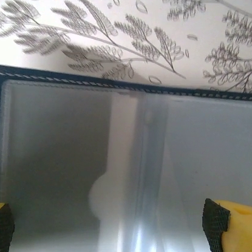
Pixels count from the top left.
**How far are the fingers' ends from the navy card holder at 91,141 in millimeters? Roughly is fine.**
Distance from the fingertips to the navy card holder at 91,141: 39 millimetres.

